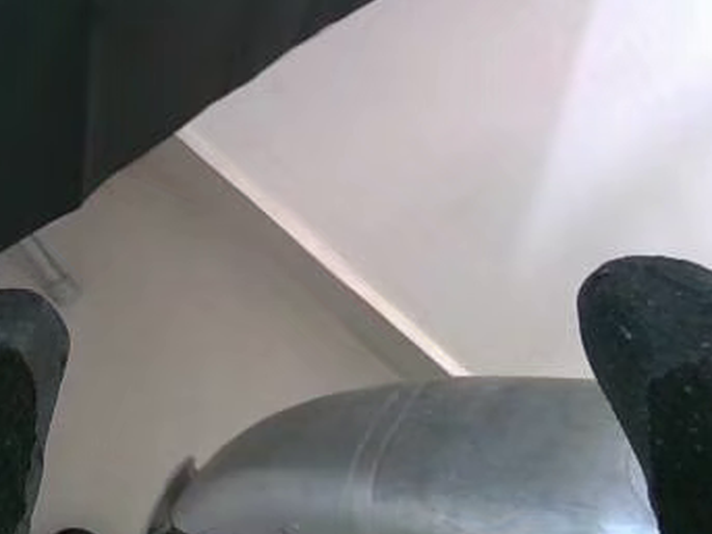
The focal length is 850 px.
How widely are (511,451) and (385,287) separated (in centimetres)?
79.7

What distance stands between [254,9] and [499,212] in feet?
2.074

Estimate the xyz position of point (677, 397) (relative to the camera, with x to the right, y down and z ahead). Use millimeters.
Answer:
(30, 12, 85)

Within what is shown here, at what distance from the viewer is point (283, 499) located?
43.8 cm

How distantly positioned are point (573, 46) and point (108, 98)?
573 millimetres

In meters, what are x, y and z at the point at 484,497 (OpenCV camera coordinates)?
(0.050, 0.091, 0.349)

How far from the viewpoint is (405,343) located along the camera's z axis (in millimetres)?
1125

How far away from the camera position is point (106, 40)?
0.903 feet

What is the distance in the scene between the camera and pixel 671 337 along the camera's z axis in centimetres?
8.7

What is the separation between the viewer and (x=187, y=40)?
0.317 metres

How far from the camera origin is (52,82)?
264 millimetres

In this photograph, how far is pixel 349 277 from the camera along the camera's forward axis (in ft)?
3.648

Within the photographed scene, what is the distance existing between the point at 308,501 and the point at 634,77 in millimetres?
517

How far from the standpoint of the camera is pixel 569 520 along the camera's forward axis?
32.2 centimetres

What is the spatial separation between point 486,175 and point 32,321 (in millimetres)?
858

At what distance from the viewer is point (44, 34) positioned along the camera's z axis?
24.9 cm

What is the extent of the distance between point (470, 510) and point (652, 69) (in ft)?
1.709

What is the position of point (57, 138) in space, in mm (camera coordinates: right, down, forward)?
(-104, -45, 282)
